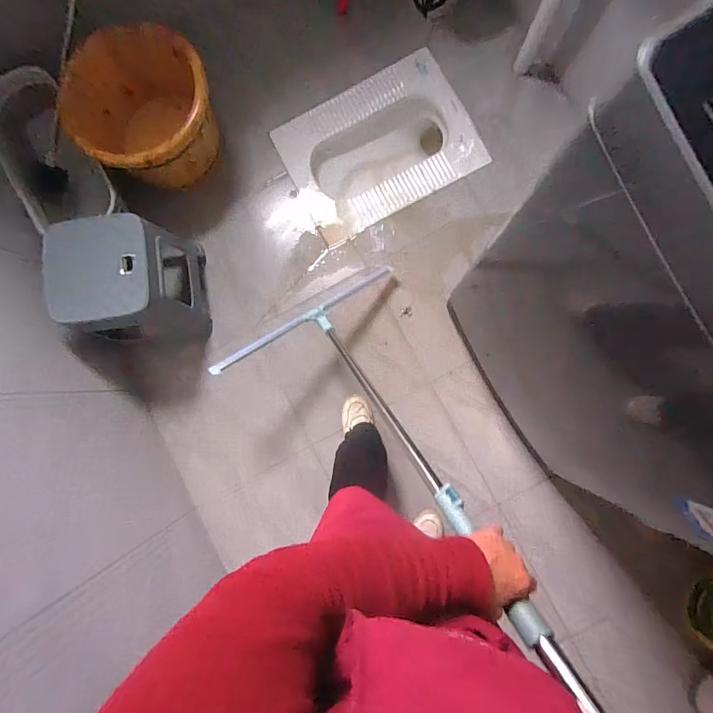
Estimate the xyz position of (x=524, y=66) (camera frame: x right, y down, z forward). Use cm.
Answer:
(53.2, -92.0, 124.7)

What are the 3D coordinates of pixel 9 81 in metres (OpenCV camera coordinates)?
(-0.979, -0.775, 1.109)

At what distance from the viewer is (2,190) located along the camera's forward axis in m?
1.247

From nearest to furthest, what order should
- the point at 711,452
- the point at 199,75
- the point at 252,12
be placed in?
the point at 711,452
the point at 199,75
the point at 252,12

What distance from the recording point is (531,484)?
44.65 inches

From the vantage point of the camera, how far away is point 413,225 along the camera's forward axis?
124.6 centimetres

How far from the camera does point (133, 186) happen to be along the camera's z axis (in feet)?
4.449

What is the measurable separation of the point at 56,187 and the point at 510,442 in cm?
160.0

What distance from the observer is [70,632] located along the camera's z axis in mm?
709

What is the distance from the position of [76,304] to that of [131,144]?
0.730m

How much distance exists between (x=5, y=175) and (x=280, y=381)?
40.93 inches

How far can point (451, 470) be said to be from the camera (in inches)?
45.66

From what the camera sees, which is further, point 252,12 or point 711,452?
point 252,12

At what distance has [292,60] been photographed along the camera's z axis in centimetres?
133.1

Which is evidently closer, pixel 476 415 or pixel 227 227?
pixel 476 415

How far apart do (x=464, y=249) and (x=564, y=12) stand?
2.260 ft

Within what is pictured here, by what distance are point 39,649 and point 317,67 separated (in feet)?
5.498

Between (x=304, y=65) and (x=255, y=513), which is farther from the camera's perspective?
(x=304, y=65)

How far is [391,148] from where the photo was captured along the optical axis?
4.562ft

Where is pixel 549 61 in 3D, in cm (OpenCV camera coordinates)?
(59.4, -90.5, 120.7)

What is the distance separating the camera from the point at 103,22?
3.728 feet

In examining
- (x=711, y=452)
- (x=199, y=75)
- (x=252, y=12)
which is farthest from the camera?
(x=252, y=12)

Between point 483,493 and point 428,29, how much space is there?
1.489 meters
